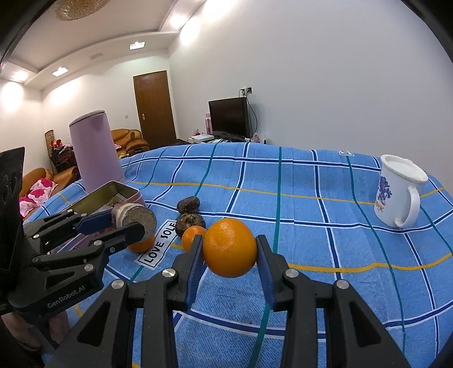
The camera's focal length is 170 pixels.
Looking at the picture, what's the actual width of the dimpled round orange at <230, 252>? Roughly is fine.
Best guess: 3 centimeters.
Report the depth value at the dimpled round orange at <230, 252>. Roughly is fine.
10 centimeters or so.
